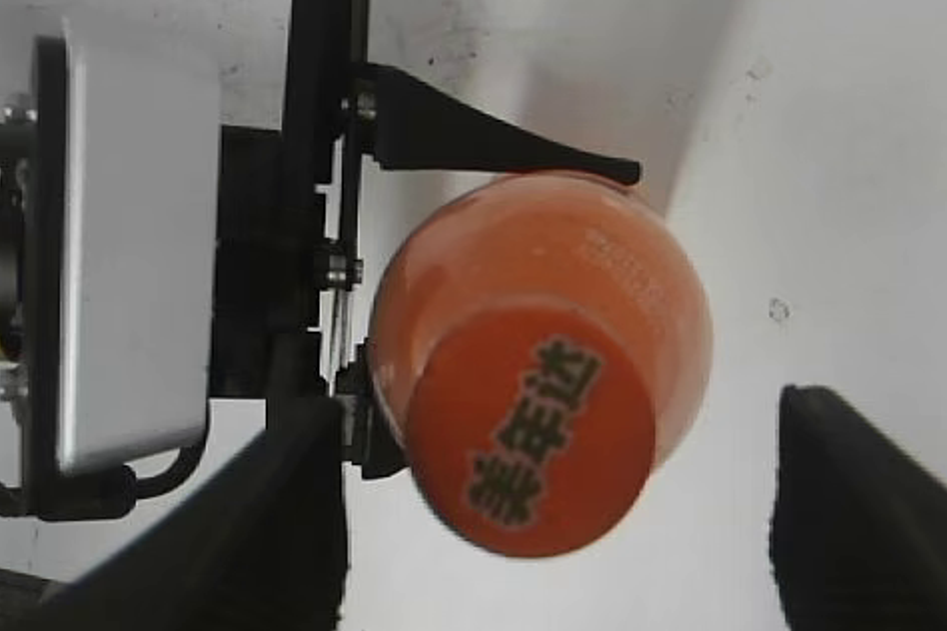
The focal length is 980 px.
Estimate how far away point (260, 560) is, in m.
0.09
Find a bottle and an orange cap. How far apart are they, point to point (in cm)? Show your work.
Bottle: pixel (540, 322), depth ≈ 10.7 cm
Orange cap: pixel (532, 406), depth ≈ 10.7 cm
Offset across the image ≈ 0.9 cm
Depth offset = 10.7 − 10.7 = 0.0 cm
Distance = √(offset across the image² + depth offset²) = √(0.9² + 0.0²) = 0.9 cm
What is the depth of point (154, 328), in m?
0.15
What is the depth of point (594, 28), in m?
0.34
